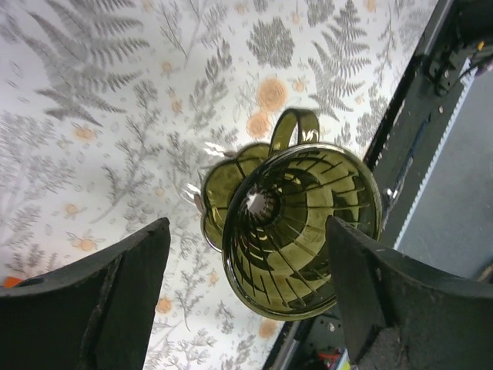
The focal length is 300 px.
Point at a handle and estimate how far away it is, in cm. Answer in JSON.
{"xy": [293, 117], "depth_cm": 17.5}
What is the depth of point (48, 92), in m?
0.280
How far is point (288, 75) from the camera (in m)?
0.377
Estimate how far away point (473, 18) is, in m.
0.447
